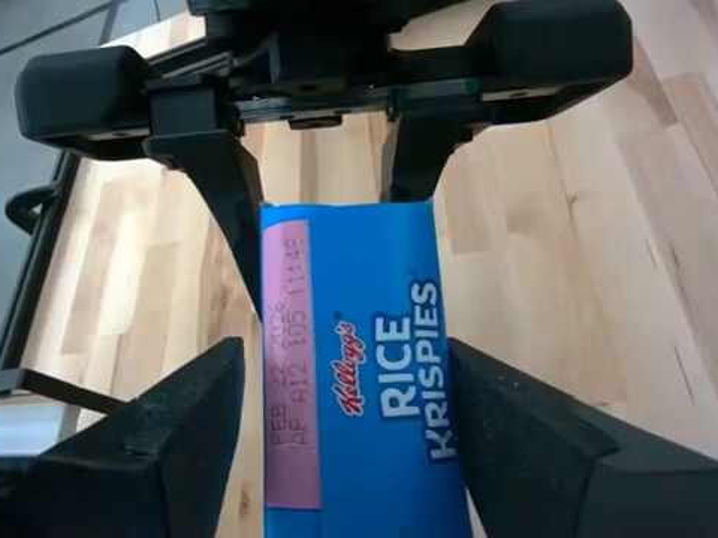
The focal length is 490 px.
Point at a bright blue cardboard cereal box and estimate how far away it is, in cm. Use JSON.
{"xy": [362, 470], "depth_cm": 9.1}
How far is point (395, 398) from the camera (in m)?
0.09
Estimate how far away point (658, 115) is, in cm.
37.5
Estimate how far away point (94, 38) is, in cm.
266.0
